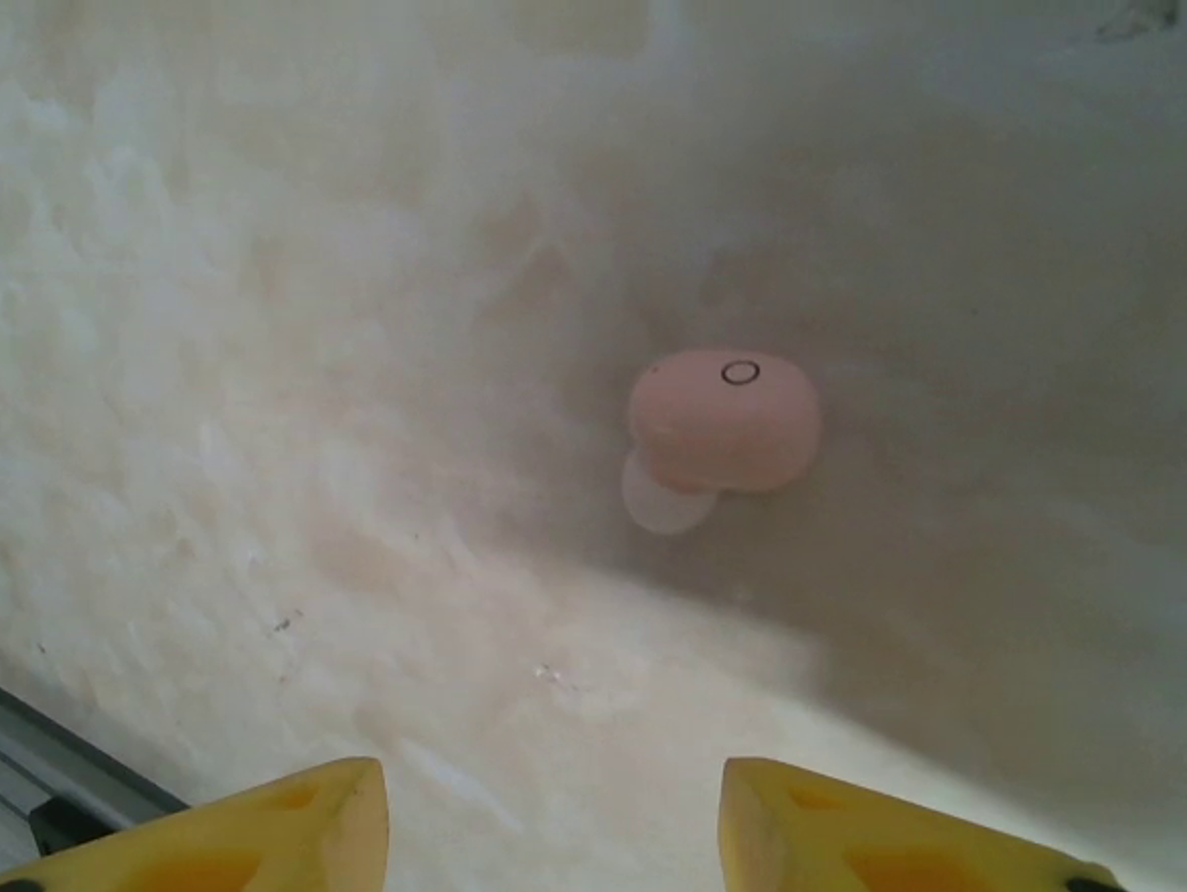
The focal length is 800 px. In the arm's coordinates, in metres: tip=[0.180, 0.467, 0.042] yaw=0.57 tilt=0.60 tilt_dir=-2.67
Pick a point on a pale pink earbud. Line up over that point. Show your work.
Pale pink earbud: pixel (722, 420)
Going straight down, the gripper lands at: (670, 670)
Gap right in the picture ≈ 0.009 m
Gap up in the picture ≈ 0.043 m
Picture right, in the arm's axes = (cos(yaw), sin(yaw)) = (cos(0.57), sin(0.57)) = (0.842, 0.540)
Picture up, in the arm's axes = (-sin(yaw), cos(yaw)) = (-0.540, 0.842)
Move = gap right · picture right + gap up · picture up = 0.009 · (0.842, 0.540) + 0.043 · (-0.540, 0.842) = (-0.016, 0.041) m
Target = tip + move = (0.180, 0.467) + (-0.016, 0.041) = (0.164, 0.508) m
Length of the move = √((-0.016)² + 0.041²) = 0.044 m
Lined up before the move (within 0.02 m)? 0.044 ≥ 0.02, so no
